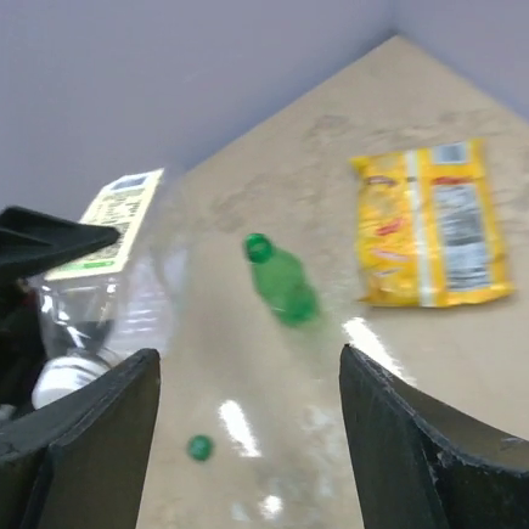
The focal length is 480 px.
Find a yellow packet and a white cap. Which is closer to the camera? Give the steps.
Yellow packet: at (429, 246), depth ~ 57.9 cm
White cap: at (65, 376), depth ~ 26.2 cm
Compare the depths: 26.2 < 57.9
Closer to the camera: white cap
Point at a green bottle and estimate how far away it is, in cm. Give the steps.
Position in the image: (281, 282)
Edge pixels: (255, 288), (302, 266)
Size in the image = sqrt((302 - 255)**2 + (288 - 266)**2) = 52 px
Real size ~ 5.8 cm
Distance = focal length * real size / size in the image = 480 * 5.8 / 52 = 53.5 cm
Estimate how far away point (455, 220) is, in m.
0.575
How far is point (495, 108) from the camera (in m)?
0.656
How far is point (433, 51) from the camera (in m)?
0.744
